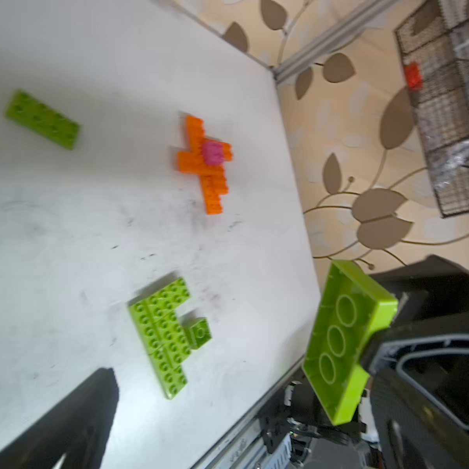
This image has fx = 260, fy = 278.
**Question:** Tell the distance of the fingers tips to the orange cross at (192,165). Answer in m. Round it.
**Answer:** about 0.38m

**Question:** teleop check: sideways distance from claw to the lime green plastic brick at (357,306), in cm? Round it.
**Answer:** right: 5cm

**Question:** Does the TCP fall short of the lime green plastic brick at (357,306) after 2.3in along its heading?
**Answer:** no

